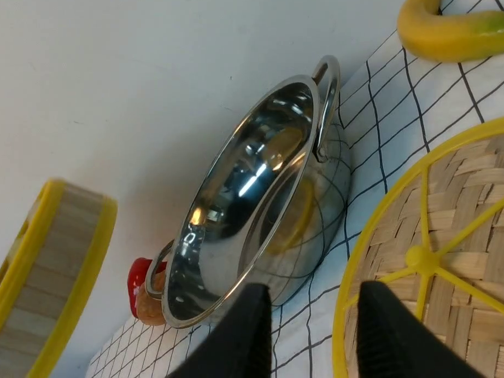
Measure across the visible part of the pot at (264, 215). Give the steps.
Actual span ≈ 22.9 cm
Opposite edges: (200, 322), (338, 94)
Span in the image = √((338 - 200)² + (322 - 94)²) = 267 px
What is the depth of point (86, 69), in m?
0.565
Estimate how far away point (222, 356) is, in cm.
8.2
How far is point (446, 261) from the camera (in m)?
0.285
